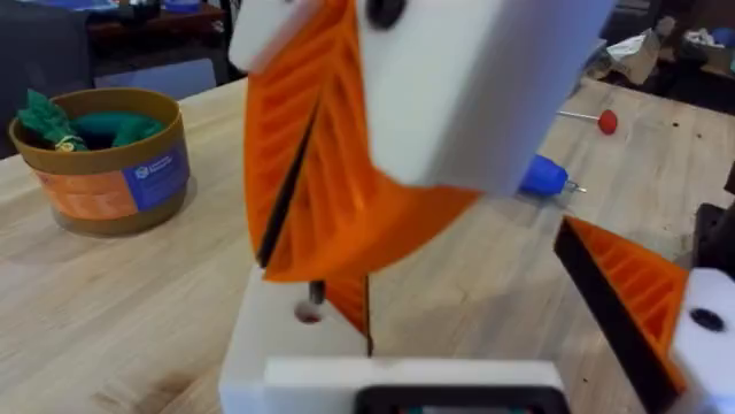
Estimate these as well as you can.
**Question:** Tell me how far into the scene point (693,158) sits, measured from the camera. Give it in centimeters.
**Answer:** Depth: 62.0 centimeters.

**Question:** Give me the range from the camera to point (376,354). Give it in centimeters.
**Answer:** It's about 32.2 centimeters away.

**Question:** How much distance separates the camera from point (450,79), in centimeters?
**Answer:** The camera is 6.2 centimeters from point (450,79).

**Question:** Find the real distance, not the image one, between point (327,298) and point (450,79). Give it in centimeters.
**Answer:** The distance is about 9.9 centimeters.

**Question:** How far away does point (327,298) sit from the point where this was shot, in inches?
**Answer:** The depth is 5.7 inches.

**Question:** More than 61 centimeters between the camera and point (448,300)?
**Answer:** no

